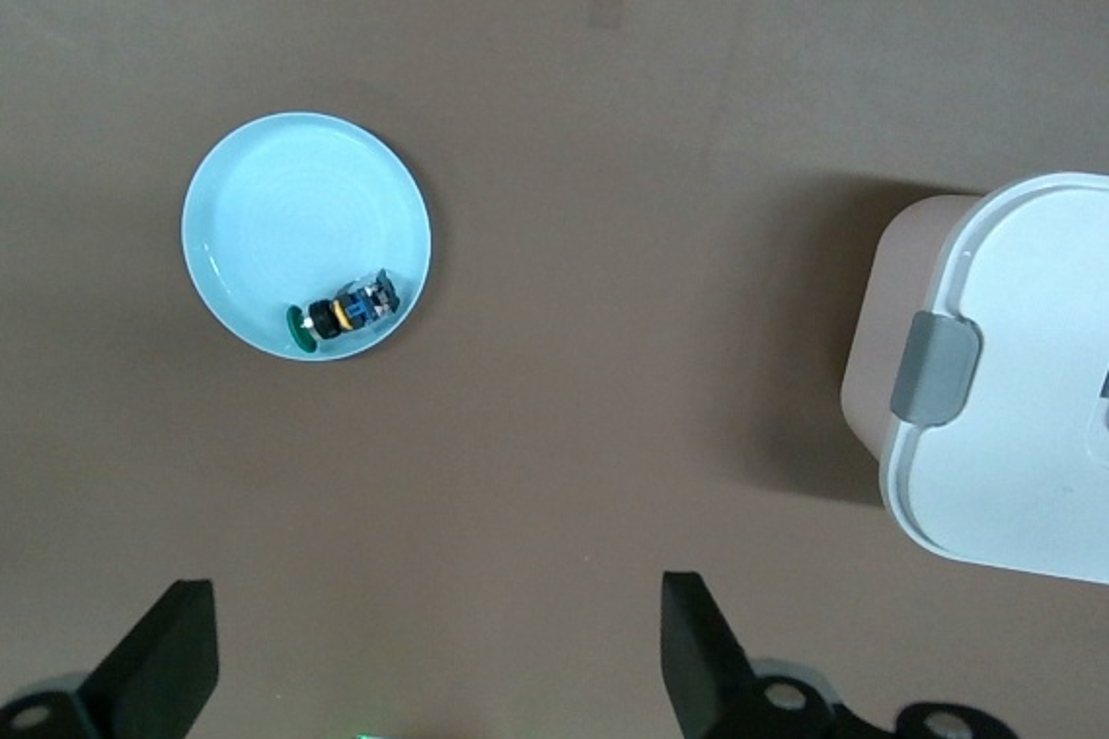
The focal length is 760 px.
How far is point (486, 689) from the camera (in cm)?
66.2
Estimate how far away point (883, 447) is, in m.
0.454
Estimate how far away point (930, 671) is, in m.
0.645
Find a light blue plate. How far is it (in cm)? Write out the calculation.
Location: (301, 207)
Opposite edges: (182, 236), (429, 236)
Size in the image = 429 - 182 = 247 px
Real size: about 18.6 cm
Distance from the camera = focal length * real size / size in the image = 760 * 18.6 / 247 = 57.2 cm
